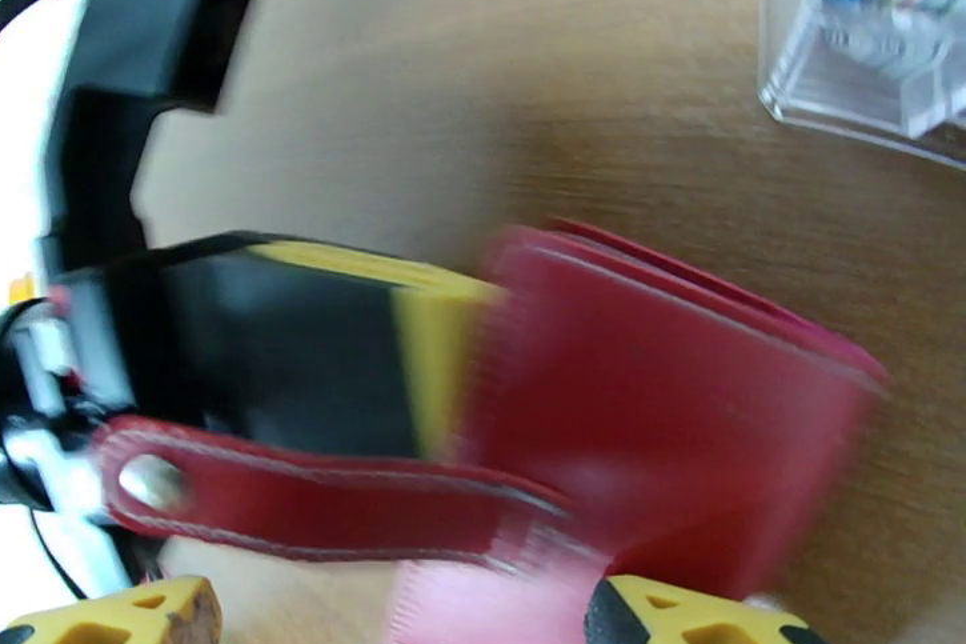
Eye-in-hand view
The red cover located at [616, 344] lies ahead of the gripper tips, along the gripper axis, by 1.8 cm.
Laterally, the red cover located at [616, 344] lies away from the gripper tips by 2.9 cm right.
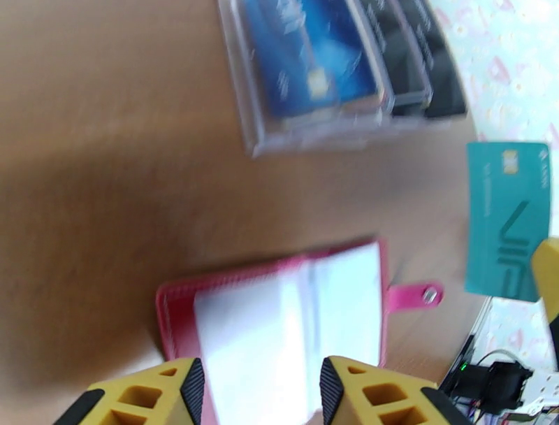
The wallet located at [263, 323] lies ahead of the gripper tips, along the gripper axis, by 4.1 cm.
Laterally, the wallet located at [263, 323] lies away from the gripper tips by 0.4 cm left.
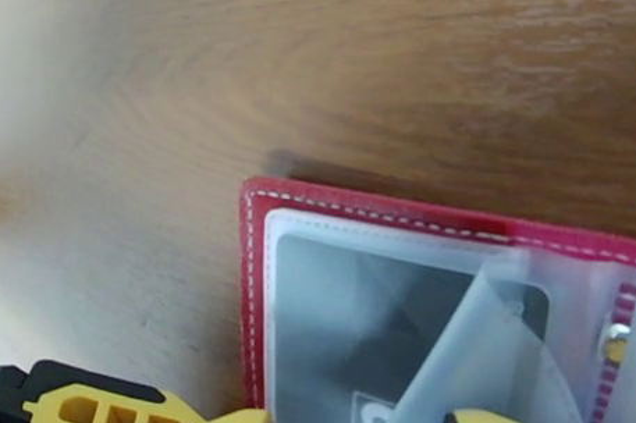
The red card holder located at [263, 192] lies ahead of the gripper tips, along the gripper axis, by 4.6 cm.
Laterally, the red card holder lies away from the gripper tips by 2.7 cm left.
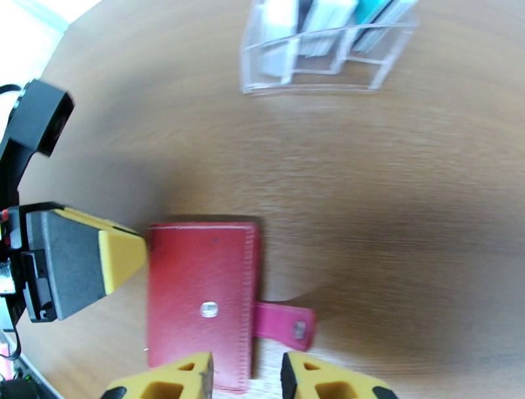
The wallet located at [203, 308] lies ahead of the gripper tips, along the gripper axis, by 6.4 cm.
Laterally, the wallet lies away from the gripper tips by 3.8 cm left.
